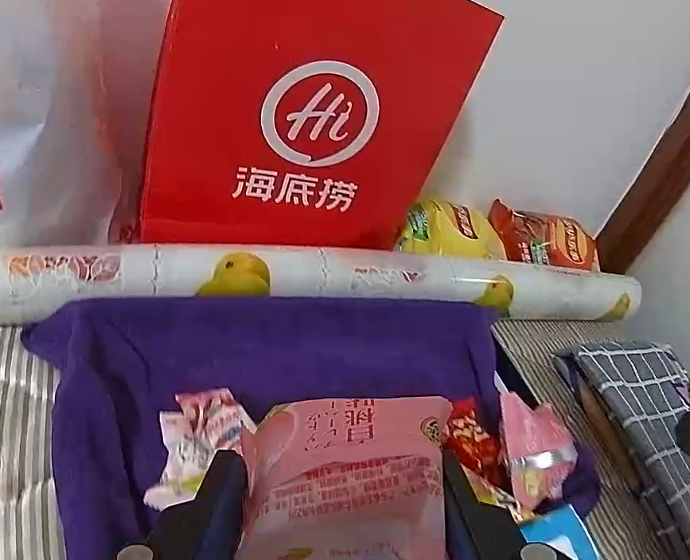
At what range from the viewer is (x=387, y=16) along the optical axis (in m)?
0.293

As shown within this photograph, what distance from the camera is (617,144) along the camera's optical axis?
60.6 cm

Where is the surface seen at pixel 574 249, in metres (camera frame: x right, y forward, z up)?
(0.308, 0.609, 0.047)

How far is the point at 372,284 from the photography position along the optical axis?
38.2 centimetres

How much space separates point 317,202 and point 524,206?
0.373 metres

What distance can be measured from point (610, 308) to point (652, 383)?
117mm

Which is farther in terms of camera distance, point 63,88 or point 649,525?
point 649,525

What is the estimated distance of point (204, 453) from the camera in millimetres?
248

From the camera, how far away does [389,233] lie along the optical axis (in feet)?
1.415

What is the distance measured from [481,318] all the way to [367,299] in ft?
0.353

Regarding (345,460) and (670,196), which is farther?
(670,196)

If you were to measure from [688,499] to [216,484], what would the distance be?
1.488ft

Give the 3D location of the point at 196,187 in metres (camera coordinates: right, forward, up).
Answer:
(-0.107, 0.343, 0.069)

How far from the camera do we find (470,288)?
16.90 inches

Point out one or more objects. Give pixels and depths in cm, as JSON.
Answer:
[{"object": "pink packet", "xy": [343, 487], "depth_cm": 9.7}, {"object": "fruit-print roll", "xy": [224, 276], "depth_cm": 32.5}, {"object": "purple towel", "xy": [263, 359], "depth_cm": 34.2}]

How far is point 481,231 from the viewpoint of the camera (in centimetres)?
53.6

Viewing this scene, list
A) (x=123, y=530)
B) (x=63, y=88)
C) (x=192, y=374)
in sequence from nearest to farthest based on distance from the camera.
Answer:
(x=123, y=530)
(x=63, y=88)
(x=192, y=374)

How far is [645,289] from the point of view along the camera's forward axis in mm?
691
